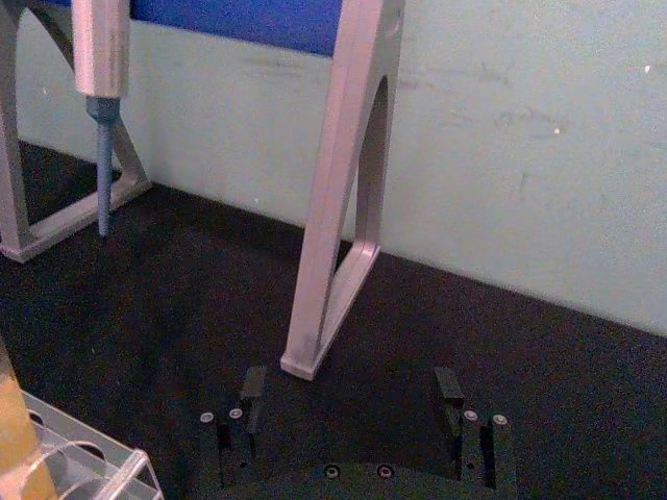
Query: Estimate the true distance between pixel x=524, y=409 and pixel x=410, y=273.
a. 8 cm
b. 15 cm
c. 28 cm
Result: b
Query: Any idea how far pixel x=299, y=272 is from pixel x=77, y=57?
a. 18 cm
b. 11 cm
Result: a
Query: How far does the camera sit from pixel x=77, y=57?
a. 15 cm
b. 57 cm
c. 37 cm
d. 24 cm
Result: d
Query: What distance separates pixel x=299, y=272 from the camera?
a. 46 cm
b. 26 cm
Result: b
